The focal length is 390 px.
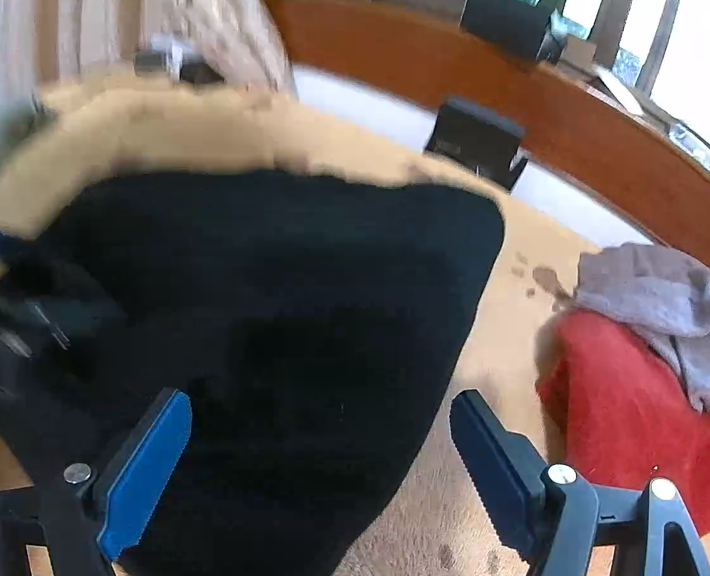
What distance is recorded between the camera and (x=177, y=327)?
0.16m

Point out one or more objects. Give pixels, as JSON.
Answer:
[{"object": "red garment", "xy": [664, 412]}, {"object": "black garment", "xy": [289, 323]}]

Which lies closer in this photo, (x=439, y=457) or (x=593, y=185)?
(x=439, y=457)

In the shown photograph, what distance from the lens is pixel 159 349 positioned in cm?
14.9

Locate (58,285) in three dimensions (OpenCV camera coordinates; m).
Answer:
(-0.134, -0.001, 0.141)

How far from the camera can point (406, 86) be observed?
1.404ft

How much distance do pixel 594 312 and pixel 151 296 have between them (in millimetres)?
285

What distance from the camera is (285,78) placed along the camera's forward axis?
0.48 metres

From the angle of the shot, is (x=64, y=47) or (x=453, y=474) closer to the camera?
(x=453, y=474)

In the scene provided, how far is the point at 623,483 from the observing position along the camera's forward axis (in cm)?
14.7

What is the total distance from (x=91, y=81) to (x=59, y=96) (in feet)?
0.23

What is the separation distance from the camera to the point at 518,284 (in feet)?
0.97

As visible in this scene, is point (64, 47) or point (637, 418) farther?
point (64, 47)

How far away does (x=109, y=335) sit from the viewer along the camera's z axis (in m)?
0.15

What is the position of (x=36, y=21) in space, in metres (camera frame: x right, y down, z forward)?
(-0.708, -0.618, 0.506)

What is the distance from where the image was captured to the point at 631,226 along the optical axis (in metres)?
0.37

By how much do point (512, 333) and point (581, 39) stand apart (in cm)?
41.5

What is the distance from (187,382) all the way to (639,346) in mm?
274
